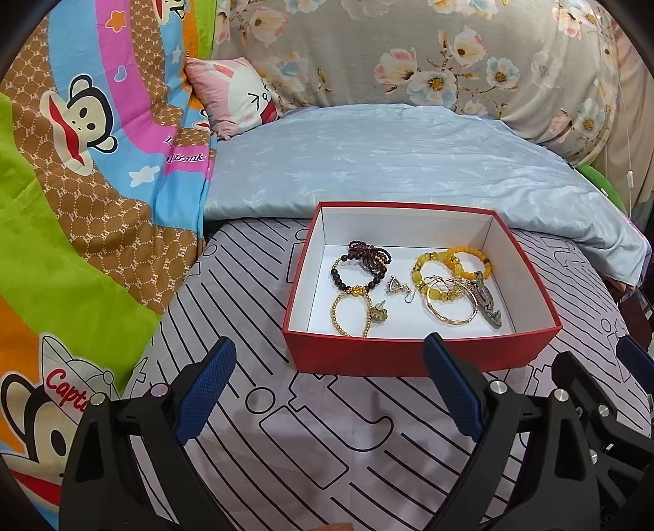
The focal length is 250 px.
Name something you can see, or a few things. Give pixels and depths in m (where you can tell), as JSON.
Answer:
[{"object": "pink pillow", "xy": [237, 94], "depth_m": 0.672}, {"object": "metal watch", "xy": [488, 304], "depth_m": 0.227}, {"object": "gold bangle", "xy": [449, 315]}, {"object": "colourful cartoon blanket", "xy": [81, 184]}, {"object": "thin gold bracelet", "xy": [347, 315]}, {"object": "earring", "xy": [396, 286], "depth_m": 0.270}]

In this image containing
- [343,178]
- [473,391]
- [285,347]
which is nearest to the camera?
[473,391]

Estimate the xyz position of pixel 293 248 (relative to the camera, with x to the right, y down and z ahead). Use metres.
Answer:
(-0.045, -0.022, 0.332)

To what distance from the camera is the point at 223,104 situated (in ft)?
2.15

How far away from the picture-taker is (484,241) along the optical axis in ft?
0.97

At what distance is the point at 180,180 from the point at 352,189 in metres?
0.32

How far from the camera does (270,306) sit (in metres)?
0.26

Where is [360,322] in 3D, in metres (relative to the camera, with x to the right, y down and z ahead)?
(0.033, 0.056, 0.240)

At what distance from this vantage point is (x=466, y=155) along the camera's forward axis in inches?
19.90

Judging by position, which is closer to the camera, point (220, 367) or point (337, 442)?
point (220, 367)

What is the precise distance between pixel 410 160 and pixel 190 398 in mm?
523

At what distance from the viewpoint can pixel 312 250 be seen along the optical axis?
0.854ft

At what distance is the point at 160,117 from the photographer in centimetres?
45.2

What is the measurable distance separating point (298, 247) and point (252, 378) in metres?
0.18

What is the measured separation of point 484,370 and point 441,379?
0.15m

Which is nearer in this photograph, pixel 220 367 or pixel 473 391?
pixel 473 391

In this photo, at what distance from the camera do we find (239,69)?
67.1 cm

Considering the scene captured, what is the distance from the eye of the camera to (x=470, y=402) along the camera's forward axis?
6.0 cm
